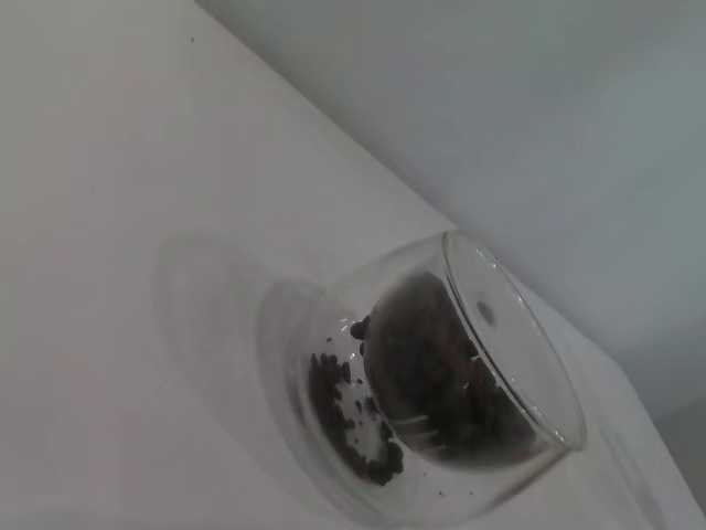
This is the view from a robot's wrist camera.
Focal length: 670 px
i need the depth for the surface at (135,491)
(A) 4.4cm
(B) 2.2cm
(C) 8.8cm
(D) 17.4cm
D
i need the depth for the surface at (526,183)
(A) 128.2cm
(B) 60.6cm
B
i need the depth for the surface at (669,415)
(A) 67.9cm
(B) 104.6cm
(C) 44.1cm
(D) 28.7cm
B
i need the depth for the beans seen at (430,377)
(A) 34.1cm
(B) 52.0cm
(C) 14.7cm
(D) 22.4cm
D
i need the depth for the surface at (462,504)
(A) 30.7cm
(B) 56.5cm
A
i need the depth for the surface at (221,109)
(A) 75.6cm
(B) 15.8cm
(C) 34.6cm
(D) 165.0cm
C
